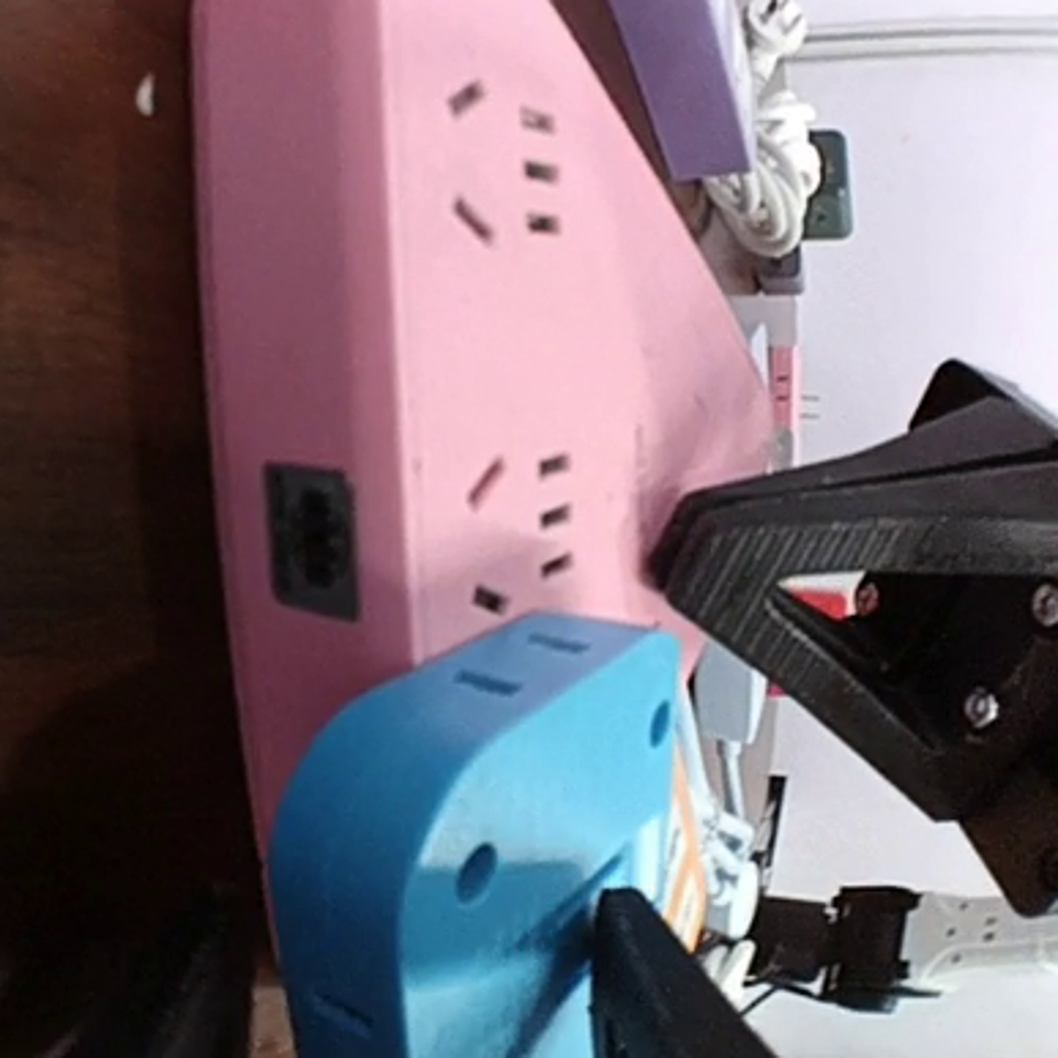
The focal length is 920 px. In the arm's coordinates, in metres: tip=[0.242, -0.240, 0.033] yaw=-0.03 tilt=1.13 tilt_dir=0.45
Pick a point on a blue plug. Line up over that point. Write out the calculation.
Blue plug: at (471, 862)
Going straight down, the gripper lands at: (217, 870)
Error right in the image: about -0.015 m, ignoring height (the point only appears right of the landing spot because of the viewpoint)
Error up in the image: about 0.018 m
Image right, in the arm's axes = (cos(yaw), sin(yaw)) = (cos(-0.03), sin(-0.03)) = (1.000, -0.030)
Image up, in the arm's axes = (-sin(yaw), cos(yaw)) = (0.030, 1.000)
Move = error right * image right + error up * image up = -0.015 * (1.000, -0.030) + 0.018 * (0.030, 1.000) = (-0.014, 0.018) m
New position = tip + move = (0.242, -0.240) + (-0.014, 0.018) = (0.228, -0.222) m
Length of the move = sqrt((-0.014)^2 + 0.018^2) = 0.023 m
Lined up before the move (within 0.02 m)? 0.023 >= 0.02, so no
